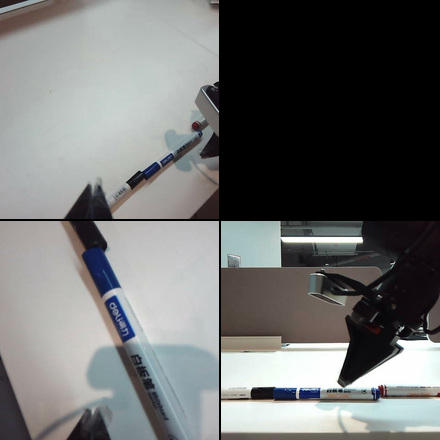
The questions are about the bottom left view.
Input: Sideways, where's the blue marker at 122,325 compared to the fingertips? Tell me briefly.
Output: Roughly 0.013 meters to the right.
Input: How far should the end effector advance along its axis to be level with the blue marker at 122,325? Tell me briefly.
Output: Something like 0.046 meters.
